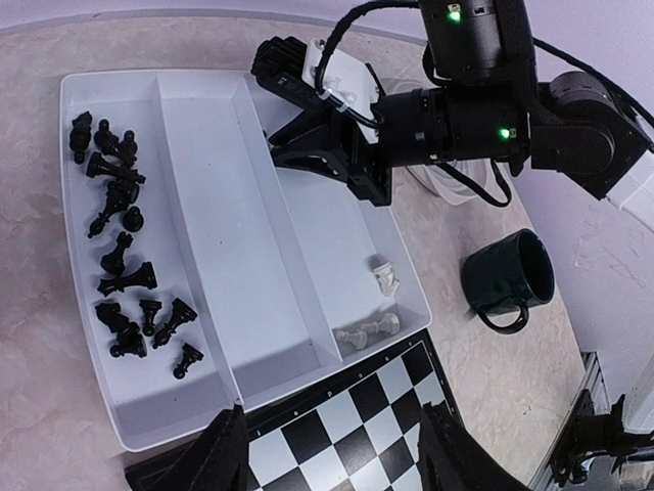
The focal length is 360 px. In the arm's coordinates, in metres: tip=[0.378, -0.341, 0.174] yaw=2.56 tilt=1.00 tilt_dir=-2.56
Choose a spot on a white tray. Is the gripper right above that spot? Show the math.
White tray: pixel (271, 255)
Spot straight below the gripper: (207, 407)
Gap right in the picture ≈ 0.044 m
Gap up in the picture ≈ 0.122 m
Picture right, in the arm's axes = (cos(yaw), sin(yaw)) = (cos(2.56), sin(2.56)) = (-0.836, 0.549)
Picture up, in the arm's axes = (-sin(yaw), cos(yaw)) = (-0.549, -0.836)
Move = gap right × picture right + gap up × picture up = 0.044 × (-0.836, 0.549) + 0.122 × (-0.549, -0.836) = (-0.104, -0.078) m
Target = tip + move = (0.378, -0.341) + (-0.104, -0.078) = (0.274, -0.419) m
Distance to move = √((-0.104)² + (-0.078)²) = 0.130 m
Lined up (within 0.02 m)? 0.130 ≥ 0.02, so no
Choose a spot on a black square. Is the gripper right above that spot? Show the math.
Black square: pixel (308, 439)
Spot straight below the gripper: (207, 407)
Gap right in the picture ≈ 0.070 m
Gap up in the picture ≈ -0.021 m
Picture right, in the arm's axes = (cos(yaw), sin(yaw)) = (cos(2.56), sin(2.56)) = (-0.836, 0.549)
Picture up, in the arm's axes = (-sin(yaw), cos(yaw)) = (-0.549, -0.836)
Move = gap right × picture right + gap up × picture up = 0.070 × (-0.836, 0.549) + (-0.021) × (-0.549, -0.836) = (-0.047, 0.056) m
Target = tip + move = (0.378, -0.341) + (-0.047, 0.056) = (0.331, -0.285) m
Distance to move = √((-0.047)² + 0.056²) = 0.073 m
Lined up (within 0.02 m)? 0.073 ≥ 0.02, so no
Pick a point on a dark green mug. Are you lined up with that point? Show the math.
Dark green mug: pixel (507, 276)
Spot straight below the gripper: (207, 407)
Gap right in the picture ≈ 0.287 m
Gap up in the picture ≈ 0.122 m
Picture right, in the arm's axes = (cos(yaw), sin(yaw)) = (cos(2.56), sin(2.56)) = (-0.836, 0.549)
Picture up, in the arm's axes = (-sin(yaw), cos(yaw)) = (-0.549, -0.836)
Move = gap right × picture right + gap up × picture up = 0.287 × (-0.836, 0.549) + 0.122 × (-0.549, -0.836) = (-0.307, 0.056) m
Target = tip + move = (0.378, -0.341) + (-0.307, 0.056) = (0.071, -0.285) m
Distance to move = √((-0.307)² + 0.056²) = 0.312 m
Lined up (within 0.02 m)? 0.312 ≥ 0.02, so no
